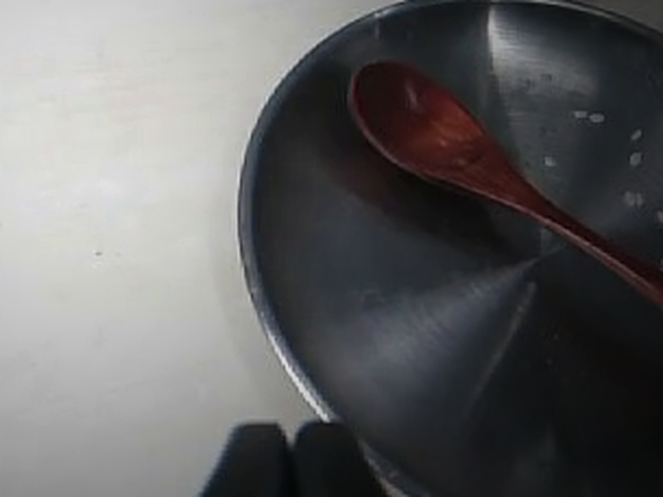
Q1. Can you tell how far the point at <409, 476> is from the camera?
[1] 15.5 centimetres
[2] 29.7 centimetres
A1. 2

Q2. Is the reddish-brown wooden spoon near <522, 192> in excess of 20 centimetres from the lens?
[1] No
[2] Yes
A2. 2

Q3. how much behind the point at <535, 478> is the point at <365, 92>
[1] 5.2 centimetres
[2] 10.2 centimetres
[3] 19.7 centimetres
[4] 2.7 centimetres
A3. 1

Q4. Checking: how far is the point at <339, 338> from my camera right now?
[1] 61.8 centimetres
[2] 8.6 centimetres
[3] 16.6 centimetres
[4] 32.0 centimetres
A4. 4

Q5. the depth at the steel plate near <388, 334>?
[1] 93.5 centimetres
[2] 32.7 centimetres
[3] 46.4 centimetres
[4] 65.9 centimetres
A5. 2

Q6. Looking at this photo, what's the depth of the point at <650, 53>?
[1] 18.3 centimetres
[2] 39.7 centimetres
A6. 2

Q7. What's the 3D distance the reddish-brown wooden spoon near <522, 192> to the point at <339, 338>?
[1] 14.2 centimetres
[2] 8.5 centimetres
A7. 2

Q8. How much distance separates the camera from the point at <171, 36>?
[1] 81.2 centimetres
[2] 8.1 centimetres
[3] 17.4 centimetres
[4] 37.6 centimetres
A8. 4

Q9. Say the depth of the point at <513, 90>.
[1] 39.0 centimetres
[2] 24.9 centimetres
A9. 1

